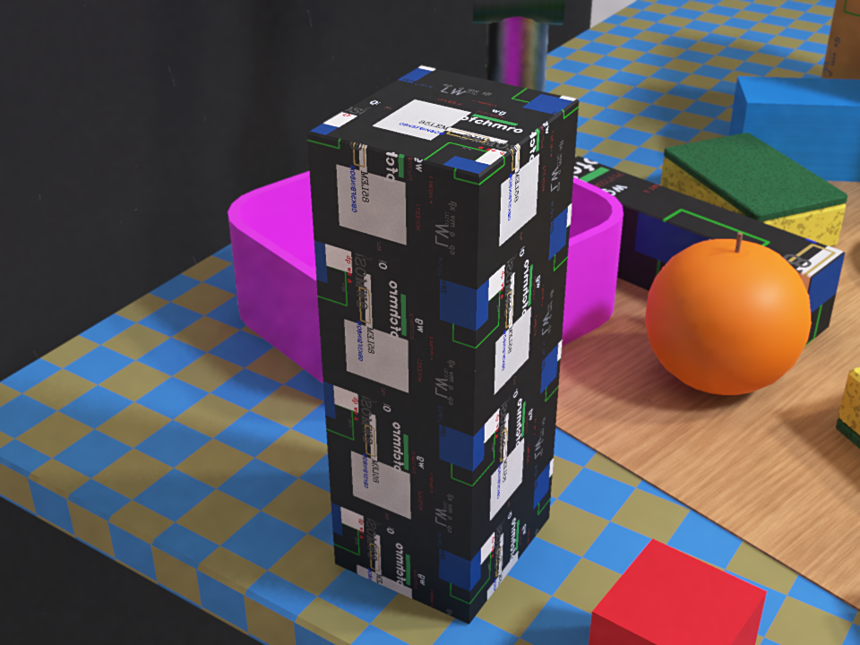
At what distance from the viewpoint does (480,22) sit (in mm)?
753

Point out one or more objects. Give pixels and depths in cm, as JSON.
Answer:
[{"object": "sponge", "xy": [756, 184], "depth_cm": 71.7}]

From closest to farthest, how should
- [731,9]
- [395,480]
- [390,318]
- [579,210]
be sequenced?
[390,318]
[395,480]
[579,210]
[731,9]

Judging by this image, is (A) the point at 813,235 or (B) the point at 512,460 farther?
(A) the point at 813,235

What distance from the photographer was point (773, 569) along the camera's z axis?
490 mm

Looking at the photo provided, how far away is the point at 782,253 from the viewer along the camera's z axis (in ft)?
2.024

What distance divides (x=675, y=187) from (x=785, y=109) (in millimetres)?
97

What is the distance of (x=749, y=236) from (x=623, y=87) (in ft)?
1.163

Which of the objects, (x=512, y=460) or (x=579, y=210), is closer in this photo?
(x=512, y=460)

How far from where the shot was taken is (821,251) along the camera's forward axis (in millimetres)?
619

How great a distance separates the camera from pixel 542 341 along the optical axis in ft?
1.461

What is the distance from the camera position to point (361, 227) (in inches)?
15.45

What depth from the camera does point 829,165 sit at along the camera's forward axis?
2.614ft

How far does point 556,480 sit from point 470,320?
0.176m

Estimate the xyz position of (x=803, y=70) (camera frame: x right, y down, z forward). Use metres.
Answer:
(0.320, -0.216, 0.988)

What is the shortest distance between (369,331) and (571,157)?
0.318ft

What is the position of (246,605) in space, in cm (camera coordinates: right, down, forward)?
(-7.7, 11.9, 48.4)

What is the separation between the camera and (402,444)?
1.423ft
